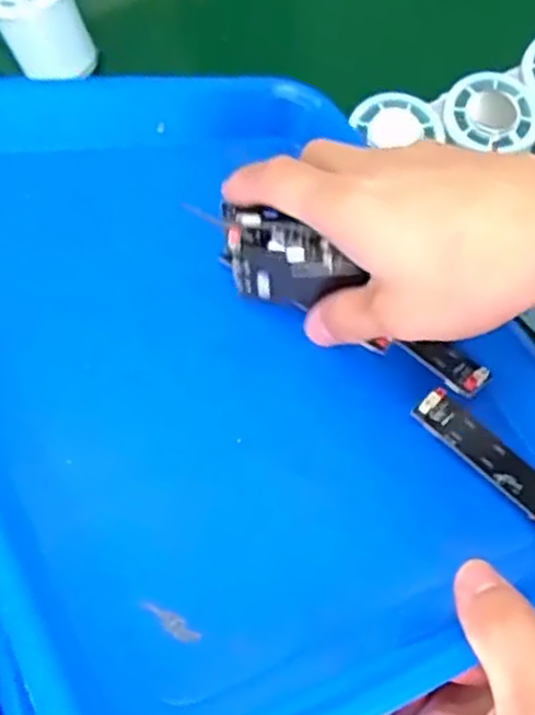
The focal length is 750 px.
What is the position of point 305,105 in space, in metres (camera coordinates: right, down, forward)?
(0.026, -0.135, 0.454)

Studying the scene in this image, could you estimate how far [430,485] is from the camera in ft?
1.031

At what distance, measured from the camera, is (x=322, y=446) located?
32.6 centimetres

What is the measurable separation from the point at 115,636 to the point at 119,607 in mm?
12

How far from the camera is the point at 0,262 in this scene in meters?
0.344

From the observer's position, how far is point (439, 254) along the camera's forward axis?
0.918ft

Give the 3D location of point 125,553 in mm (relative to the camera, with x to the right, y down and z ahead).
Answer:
(-49, 72, 269)

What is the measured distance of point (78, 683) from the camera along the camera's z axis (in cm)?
21.9

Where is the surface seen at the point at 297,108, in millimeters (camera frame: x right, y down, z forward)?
(22, -133, 456)

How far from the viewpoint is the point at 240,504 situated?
30.1 cm

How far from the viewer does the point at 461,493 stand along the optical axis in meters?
0.311

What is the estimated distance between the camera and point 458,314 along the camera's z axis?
28.6 cm

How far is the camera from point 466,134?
454 millimetres
